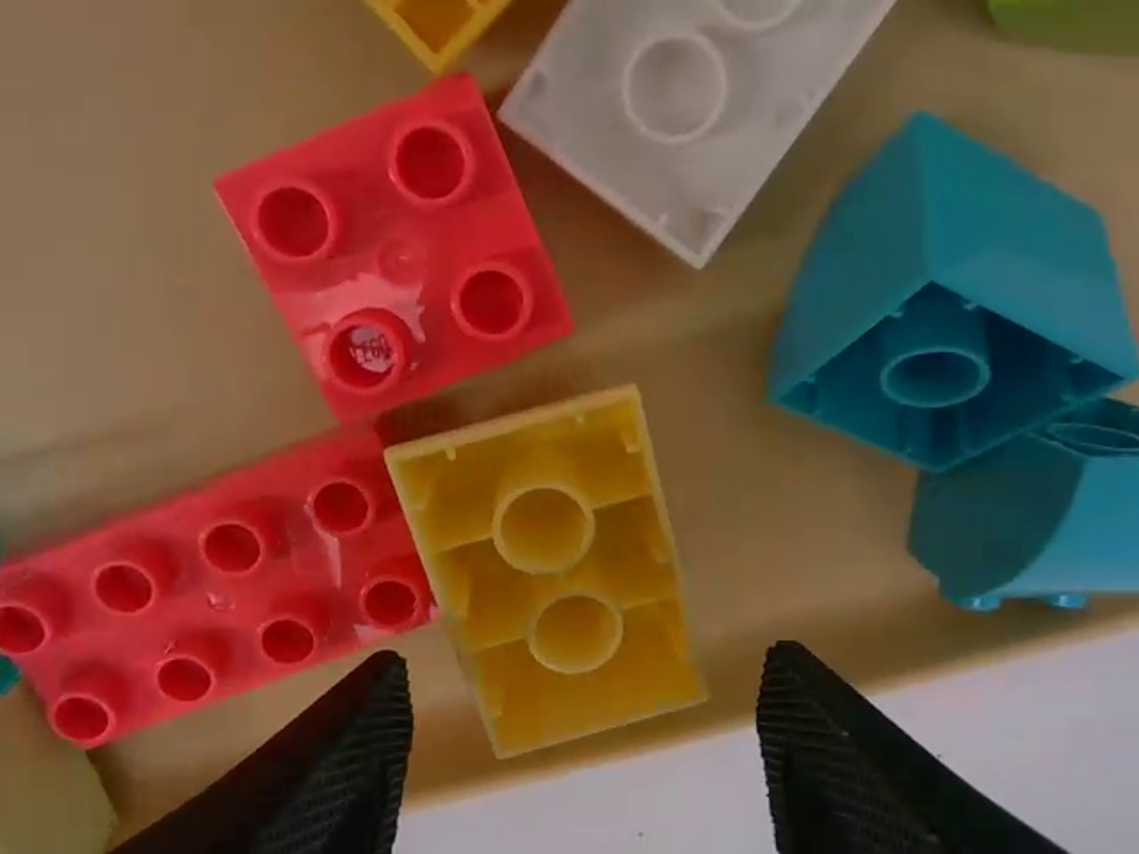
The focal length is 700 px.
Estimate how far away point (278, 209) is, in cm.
8.1
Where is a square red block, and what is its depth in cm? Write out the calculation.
Position in the image: (395, 249)
Edge pixels: (341, 126), (455, 381)
Span in pixels = √((455 - 341)² + (381 - 126)²) = 279 px
Actual span ≈ 3.2 cm
Distance = focal length × actual span / span in pixels = 700 × 3.2 / 279 = 8.0 cm
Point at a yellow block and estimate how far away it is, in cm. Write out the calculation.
Position in the image: (556, 577)
Edge pixels: (442, 605), (671, 544)
Span in pixels = √((671 - 442)² + (605 - 544)²) = 237 px
Actual span ≈ 3.2 cm
Distance = focal length × actual span / span in pixels = 700 × 3.2 / 237 = 9.5 cm
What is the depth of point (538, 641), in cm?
9.7
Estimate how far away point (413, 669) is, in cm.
12.0
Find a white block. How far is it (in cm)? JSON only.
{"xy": [698, 111], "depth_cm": 8.7}
